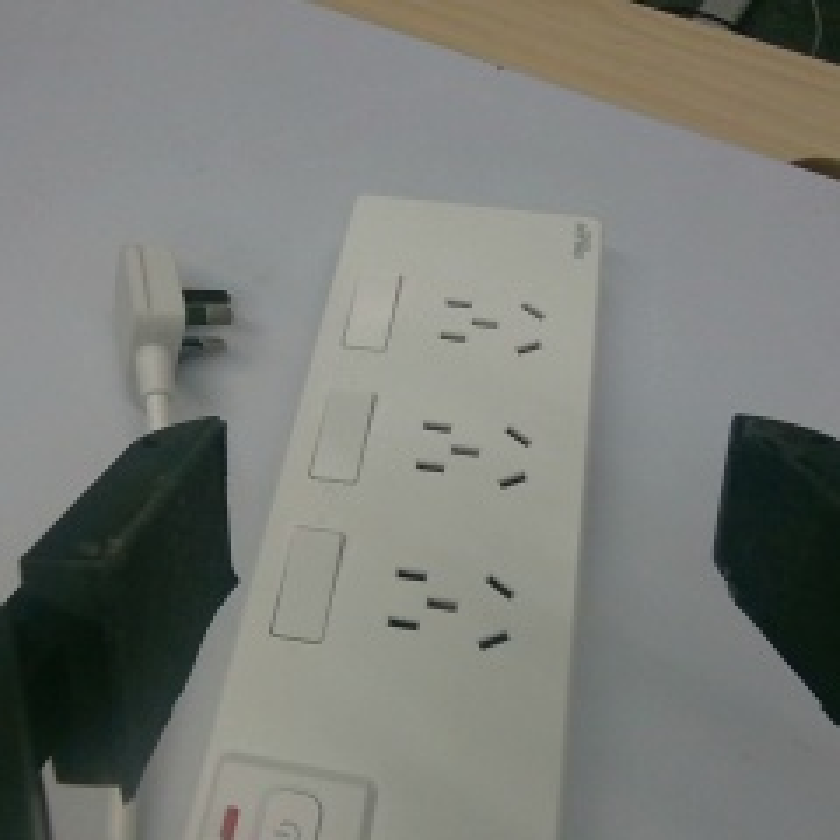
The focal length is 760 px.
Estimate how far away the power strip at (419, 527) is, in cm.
20.5
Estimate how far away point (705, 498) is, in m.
0.23
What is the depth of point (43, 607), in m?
0.07
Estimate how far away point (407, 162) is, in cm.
30.1
